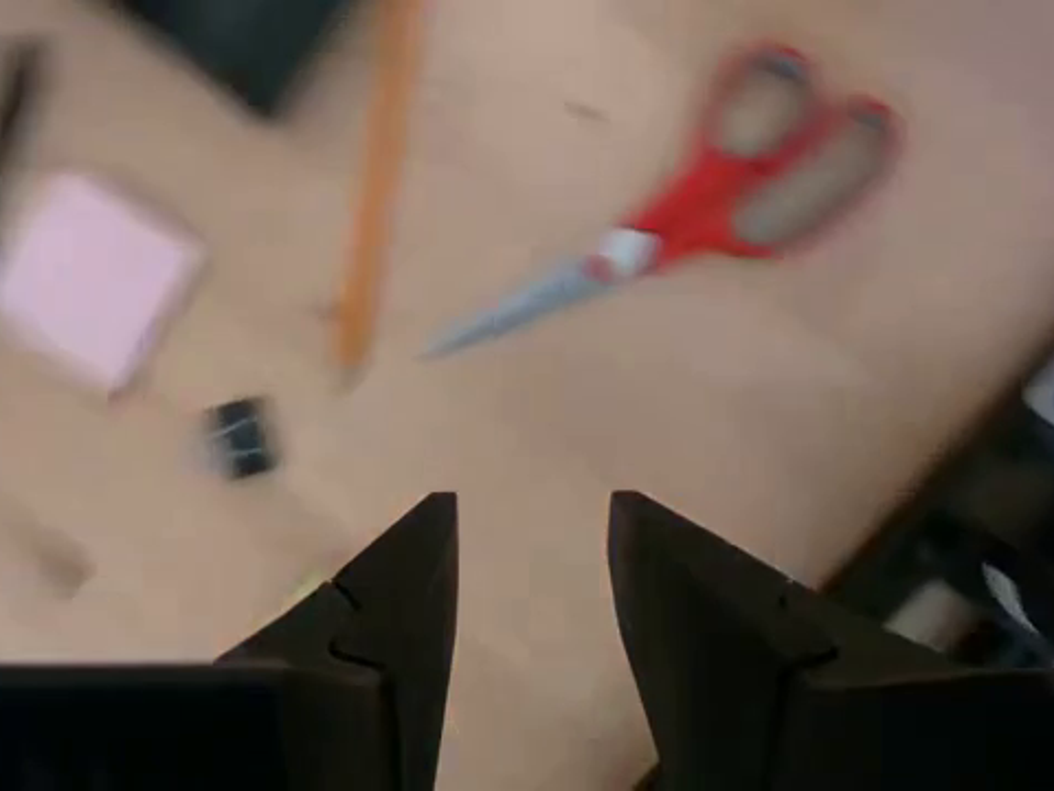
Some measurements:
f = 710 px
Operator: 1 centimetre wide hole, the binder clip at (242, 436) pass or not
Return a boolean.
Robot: False
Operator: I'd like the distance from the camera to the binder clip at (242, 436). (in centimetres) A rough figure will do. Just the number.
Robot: 31
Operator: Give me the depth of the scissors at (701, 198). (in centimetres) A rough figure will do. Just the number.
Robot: 28
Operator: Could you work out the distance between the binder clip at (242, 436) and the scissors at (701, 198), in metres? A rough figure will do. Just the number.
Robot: 0.21
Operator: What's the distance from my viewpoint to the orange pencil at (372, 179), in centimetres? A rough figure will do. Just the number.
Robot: 30
